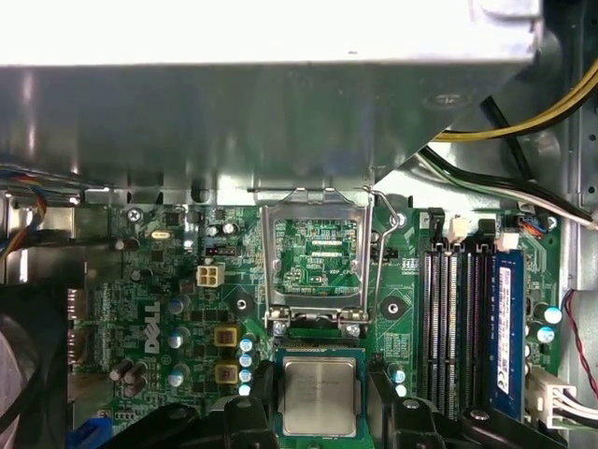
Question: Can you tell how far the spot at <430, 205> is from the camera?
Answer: 189 mm

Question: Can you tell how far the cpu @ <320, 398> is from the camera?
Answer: 149 mm

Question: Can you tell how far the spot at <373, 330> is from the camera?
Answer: 182 mm

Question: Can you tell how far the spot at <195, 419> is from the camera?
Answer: 101 mm

